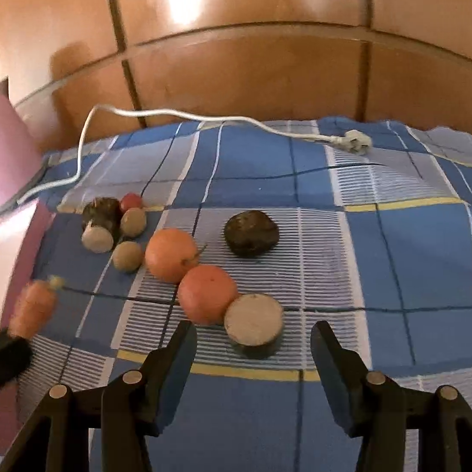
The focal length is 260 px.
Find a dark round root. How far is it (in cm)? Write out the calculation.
Location: (252, 233)
Opposite edges: (227, 245), (274, 222)
Size in pixels = sqrt((274 - 227)**2 + (245 - 222)**2) = 52 px
Real size ~ 4.1 cm
Depth = focal length * real size / size in pixels = 260 * 4.1 / 52 = 20.5 cm
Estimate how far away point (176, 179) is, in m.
0.289
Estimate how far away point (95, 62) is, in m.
0.308
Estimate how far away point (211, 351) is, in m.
0.160
